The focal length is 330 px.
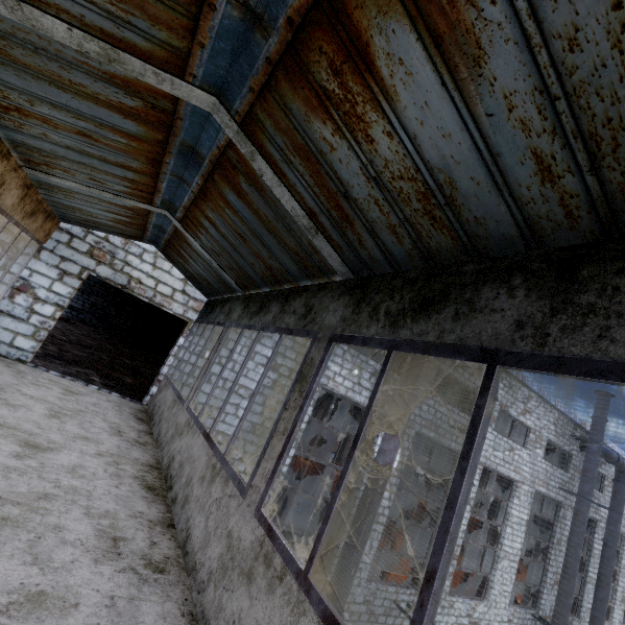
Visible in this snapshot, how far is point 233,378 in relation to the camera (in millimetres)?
8999

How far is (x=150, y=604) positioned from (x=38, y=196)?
5.91 metres

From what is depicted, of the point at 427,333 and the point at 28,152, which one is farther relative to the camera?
the point at 28,152

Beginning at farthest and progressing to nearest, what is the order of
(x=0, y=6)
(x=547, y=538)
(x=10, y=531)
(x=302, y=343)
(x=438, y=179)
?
(x=547, y=538)
(x=302, y=343)
(x=10, y=531)
(x=0, y=6)
(x=438, y=179)

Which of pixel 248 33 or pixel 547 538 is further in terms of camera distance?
pixel 547 538

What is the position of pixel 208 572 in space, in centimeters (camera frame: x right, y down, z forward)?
(-82, 204, 269)

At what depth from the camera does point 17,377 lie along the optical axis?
5.97 m

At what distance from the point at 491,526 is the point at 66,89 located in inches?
820

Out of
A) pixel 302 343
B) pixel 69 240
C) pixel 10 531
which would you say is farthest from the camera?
pixel 302 343

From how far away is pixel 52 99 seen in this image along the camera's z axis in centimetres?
283

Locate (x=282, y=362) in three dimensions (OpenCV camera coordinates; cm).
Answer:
(-87, 143, 969)

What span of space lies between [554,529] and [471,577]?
4.97m

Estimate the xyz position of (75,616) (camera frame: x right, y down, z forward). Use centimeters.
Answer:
(-145, 186, 211)

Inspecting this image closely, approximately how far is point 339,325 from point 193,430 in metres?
2.92

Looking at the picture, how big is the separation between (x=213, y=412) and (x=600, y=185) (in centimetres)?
886

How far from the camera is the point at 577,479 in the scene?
1826 cm

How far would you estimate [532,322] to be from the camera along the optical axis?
1.54 metres

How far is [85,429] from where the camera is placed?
16.5 ft

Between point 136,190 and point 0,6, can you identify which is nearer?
point 0,6

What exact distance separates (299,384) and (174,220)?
382 cm

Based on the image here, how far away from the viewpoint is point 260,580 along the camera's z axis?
2.18 metres

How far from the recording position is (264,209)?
3.25 meters

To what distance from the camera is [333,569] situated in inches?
415
